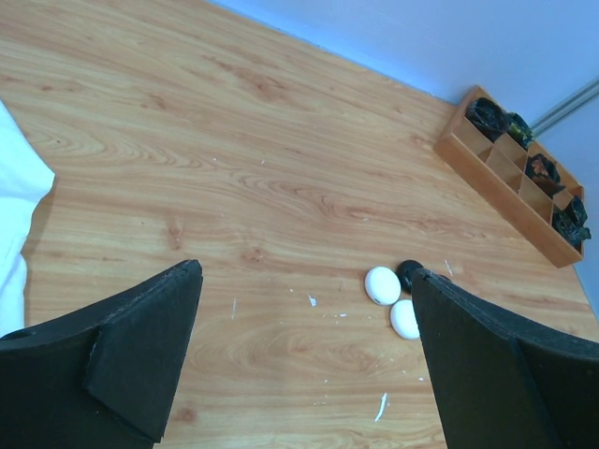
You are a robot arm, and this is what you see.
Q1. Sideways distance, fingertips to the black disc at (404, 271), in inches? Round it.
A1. Approximately 5 inches right.

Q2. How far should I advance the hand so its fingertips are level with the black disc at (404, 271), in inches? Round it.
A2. About 7 inches, forward only.

